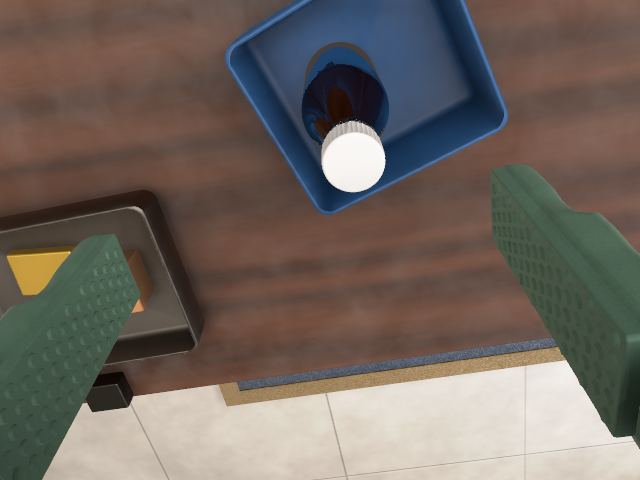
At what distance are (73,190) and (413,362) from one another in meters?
1.237

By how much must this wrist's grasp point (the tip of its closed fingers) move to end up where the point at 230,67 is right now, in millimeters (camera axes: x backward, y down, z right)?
(-144, -96, -46)

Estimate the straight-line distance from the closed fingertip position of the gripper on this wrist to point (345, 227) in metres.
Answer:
0.273

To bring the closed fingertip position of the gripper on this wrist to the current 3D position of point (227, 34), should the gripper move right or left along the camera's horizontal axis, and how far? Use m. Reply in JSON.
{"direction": "left", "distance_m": 0.058}

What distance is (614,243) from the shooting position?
96mm

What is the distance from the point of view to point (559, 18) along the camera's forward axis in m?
0.343

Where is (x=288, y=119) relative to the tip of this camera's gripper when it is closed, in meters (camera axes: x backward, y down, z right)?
(-0.221, -0.085, -0.018)

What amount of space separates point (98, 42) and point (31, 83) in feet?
0.196

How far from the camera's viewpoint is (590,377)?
0.091 m

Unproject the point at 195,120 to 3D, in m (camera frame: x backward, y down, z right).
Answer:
(-0.376, -0.087, -0.091)

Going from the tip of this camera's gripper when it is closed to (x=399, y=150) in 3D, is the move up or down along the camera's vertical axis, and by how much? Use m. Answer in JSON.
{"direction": "up", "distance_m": 0.061}

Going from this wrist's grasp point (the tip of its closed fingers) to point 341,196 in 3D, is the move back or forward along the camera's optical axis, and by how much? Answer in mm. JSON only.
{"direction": "forward", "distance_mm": 199}

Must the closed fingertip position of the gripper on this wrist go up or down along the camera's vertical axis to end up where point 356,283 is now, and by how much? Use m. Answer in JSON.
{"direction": "down", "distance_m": 0.039}

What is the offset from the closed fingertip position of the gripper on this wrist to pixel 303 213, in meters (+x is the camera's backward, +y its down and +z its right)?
(-0.266, -0.020, -0.009)

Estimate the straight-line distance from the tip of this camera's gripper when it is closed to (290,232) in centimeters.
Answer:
27.5

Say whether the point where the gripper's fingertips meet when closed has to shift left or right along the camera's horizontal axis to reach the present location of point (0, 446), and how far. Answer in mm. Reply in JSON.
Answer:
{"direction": "left", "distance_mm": 52}

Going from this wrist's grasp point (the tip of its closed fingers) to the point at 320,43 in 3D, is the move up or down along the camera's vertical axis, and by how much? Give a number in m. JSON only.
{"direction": "up", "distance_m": 0.132}

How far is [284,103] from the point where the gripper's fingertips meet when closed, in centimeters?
24.1

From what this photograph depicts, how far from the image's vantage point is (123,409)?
160.4cm

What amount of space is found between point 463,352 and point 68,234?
1254 mm
